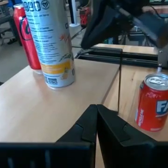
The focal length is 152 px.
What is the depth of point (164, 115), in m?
0.303
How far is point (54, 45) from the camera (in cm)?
22.0
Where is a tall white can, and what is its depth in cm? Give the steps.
Pixel: (51, 42)
Edge pixels: (35, 45), (70, 38)
Size in pixels = sqrt((70 - 35)**2 + (45 - 38)**2) = 36 px
Actual size ~ 5.4 cm
Distance = focal length * actual size / size in pixels = 152 * 5.4 / 36 = 22.8 cm
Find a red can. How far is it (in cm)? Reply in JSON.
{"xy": [26, 34], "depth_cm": 26.2}
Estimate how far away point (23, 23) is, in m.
0.253
